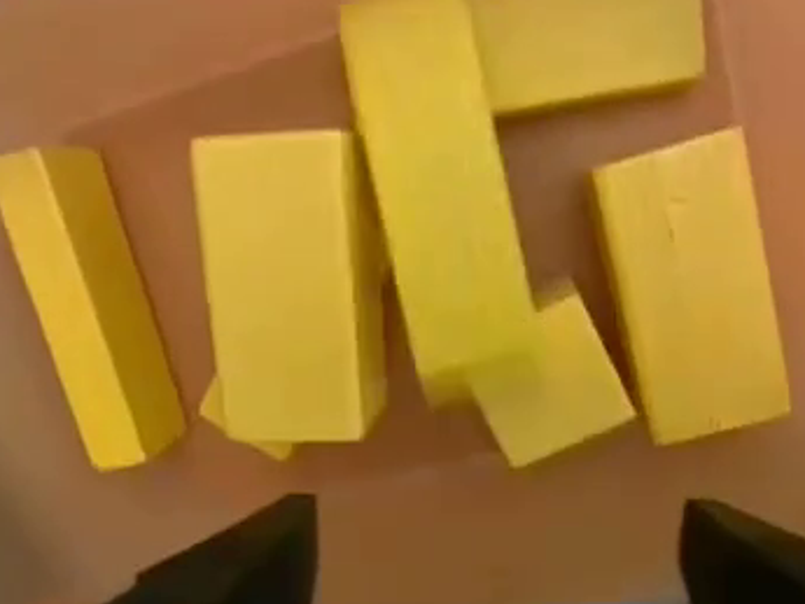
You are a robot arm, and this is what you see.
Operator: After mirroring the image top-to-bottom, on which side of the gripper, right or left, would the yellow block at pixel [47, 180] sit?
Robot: left
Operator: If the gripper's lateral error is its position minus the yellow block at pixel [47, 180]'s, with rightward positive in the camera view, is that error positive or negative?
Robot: positive
